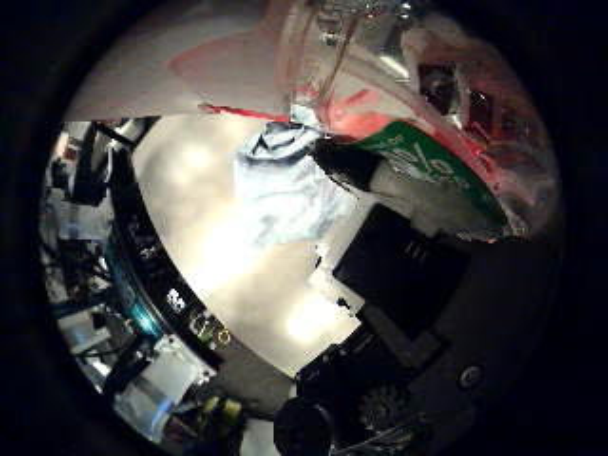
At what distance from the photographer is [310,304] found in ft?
0.84

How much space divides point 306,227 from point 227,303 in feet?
0.74

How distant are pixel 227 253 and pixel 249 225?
0.07m

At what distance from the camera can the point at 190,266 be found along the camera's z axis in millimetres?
248

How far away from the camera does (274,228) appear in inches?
9.28

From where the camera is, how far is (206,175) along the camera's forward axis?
10.27 inches

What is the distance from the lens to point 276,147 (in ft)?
0.80

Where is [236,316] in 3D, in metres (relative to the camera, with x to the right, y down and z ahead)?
(-0.141, 0.189, 0.247)

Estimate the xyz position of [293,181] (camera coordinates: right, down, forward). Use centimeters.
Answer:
(-2.2, -8.2, 26.4)

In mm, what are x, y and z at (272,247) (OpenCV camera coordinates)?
(-60, 43, 259)

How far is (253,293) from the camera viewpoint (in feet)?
0.83

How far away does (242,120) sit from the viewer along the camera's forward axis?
26.9 centimetres

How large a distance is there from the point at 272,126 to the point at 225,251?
0.834ft

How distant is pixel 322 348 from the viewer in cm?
24.8

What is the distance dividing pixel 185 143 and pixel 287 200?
1.046 ft

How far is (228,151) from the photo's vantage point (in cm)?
26.5

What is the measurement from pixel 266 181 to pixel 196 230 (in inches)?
7.10

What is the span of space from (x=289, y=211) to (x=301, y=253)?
0.08m
